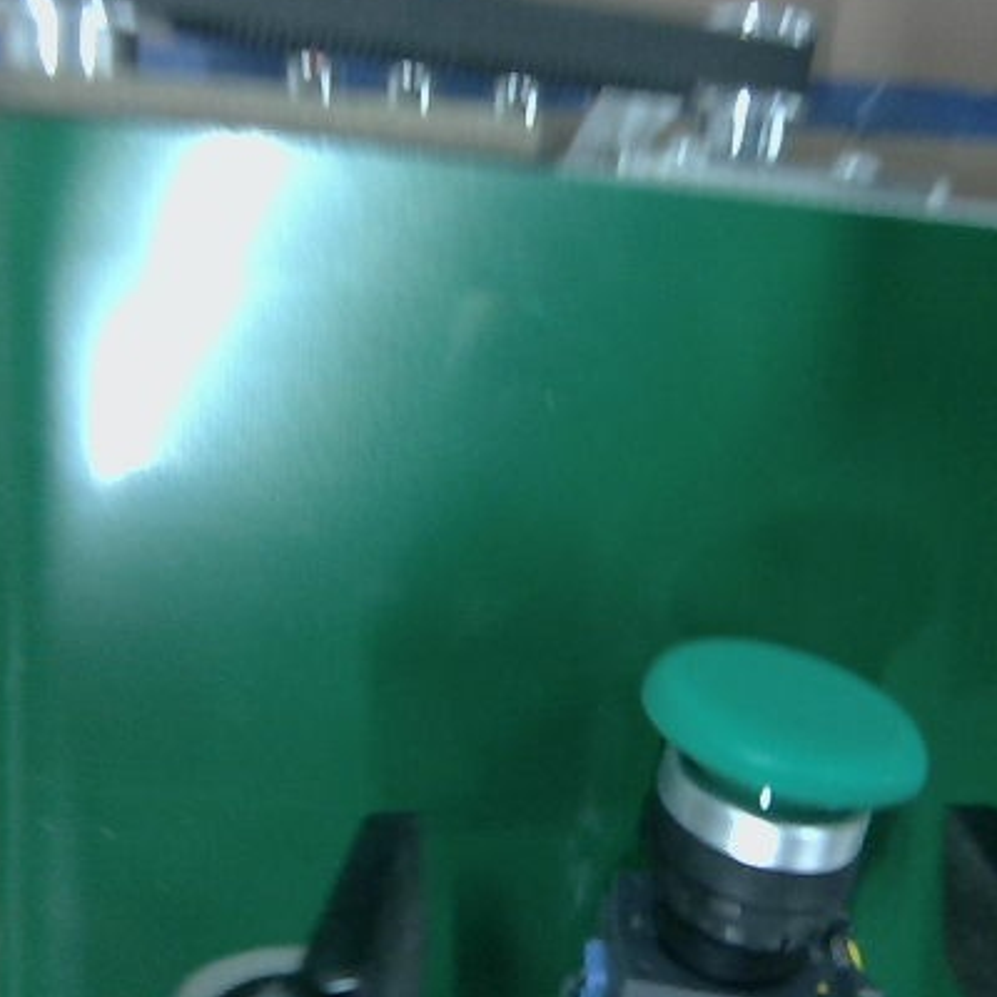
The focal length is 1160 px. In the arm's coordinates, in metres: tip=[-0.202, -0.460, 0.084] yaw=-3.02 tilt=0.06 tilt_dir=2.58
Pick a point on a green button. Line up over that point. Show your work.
Green button: pixel (768, 716)
Going straight down, the gripper lands at: (674, 860)
Offset right in the picture ≈ 0.012 m
Offset up in the picture ≈ 0.023 m
Picture right, in the arm's axes = (cos(yaw), sin(yaw)) = (cos(-3.02), sin(-3.02)) = (-0.993, -0.121)
Picture up, in the arm's axes = (-sin(yaw), cos(yaw)) = (0.121, -0.993)
Move = offset right * picture right + offset up * picture up = 0.012 * (-0.993, -0.121) + 0.023 * (0.121, -0.993) = (-0.009, -0.024) m
New position = tip + move = (-0.202, -0.460) + (-0.009, -0.024) = (-0.211, -0.484) m
Length of the move = sqrt((-0.009)^2 + (-0.024)^2) = 0.026 m
Lined up before the move (within 0.02 m)? 0.026 >= 0.02, so no
